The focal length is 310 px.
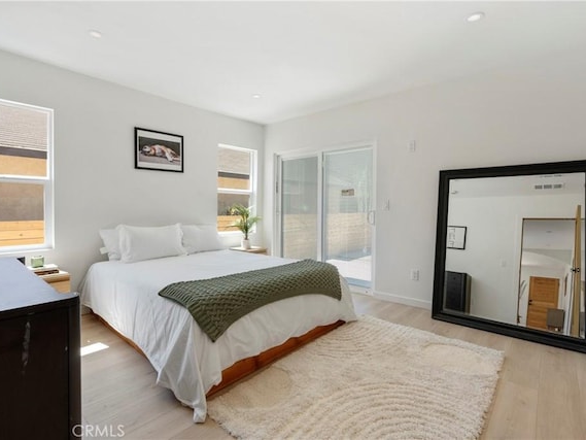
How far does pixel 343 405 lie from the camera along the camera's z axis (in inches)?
68.9

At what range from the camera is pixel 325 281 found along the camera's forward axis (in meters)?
2.69

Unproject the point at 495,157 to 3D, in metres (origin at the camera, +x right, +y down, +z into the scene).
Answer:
(1.96, -0.61, 2.99)

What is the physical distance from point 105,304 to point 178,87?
92.6 inches

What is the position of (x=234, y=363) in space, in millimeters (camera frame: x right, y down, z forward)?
(-363, 886, 1952)

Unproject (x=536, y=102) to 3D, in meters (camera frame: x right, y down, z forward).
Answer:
(2.18, -1.05, 2.77)

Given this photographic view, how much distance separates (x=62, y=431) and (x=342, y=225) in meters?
3.85

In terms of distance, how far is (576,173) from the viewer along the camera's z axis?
257 centimetres

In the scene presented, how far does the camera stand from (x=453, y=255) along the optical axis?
3146 millimetres

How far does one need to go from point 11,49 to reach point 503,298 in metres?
4.85

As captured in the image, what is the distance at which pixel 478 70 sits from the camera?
3.00m

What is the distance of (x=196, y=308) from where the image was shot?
1.80 metres

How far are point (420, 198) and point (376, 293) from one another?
1274mm

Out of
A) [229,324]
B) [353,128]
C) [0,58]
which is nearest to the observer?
[229,324]

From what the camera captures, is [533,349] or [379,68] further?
[379,68]

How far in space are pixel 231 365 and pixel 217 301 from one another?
405mm

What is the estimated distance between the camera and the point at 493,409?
1.75 meters

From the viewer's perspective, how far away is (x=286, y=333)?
2.29 metres

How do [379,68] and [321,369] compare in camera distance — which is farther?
[379,68]

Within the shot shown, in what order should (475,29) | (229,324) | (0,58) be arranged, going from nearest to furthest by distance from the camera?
(229,324), (475,29), (0,58)

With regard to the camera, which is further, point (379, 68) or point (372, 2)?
point (379, 68)

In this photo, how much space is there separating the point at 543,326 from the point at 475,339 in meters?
0.57

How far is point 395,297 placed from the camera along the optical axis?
3.69 metres
